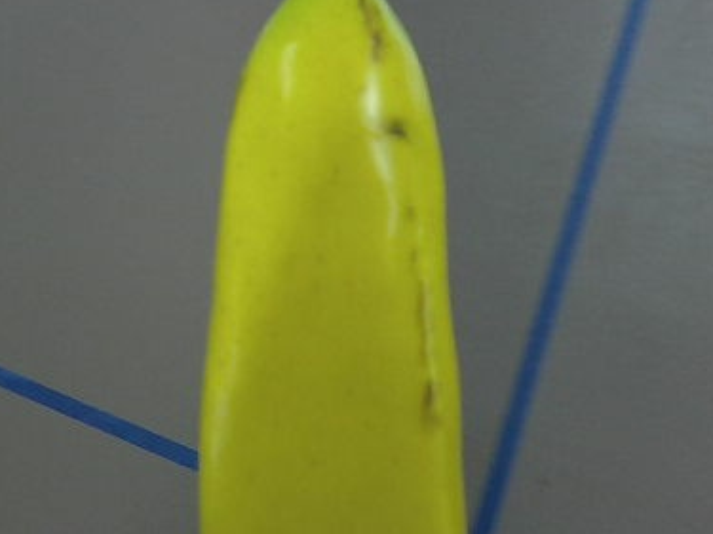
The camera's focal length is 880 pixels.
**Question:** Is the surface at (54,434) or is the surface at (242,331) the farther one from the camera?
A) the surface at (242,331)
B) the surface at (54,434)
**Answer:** B)

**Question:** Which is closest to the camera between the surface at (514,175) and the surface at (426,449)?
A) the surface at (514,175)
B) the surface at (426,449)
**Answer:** B)

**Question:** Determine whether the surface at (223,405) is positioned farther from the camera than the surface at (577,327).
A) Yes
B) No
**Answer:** B)

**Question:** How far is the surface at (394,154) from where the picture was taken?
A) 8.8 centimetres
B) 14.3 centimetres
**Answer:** B)

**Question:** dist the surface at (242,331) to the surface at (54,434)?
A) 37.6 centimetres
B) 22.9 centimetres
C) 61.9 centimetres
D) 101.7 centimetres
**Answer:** A)

